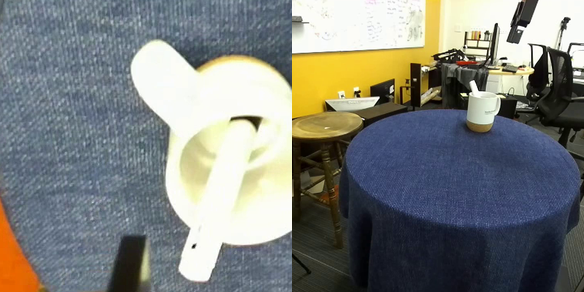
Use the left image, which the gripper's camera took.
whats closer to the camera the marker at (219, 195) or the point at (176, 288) the marker at (219, 195)
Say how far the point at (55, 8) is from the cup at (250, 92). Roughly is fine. 0.15 m
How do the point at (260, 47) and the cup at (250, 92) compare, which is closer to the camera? the cup at (250, 92)
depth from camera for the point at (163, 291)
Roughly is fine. 0.50 m
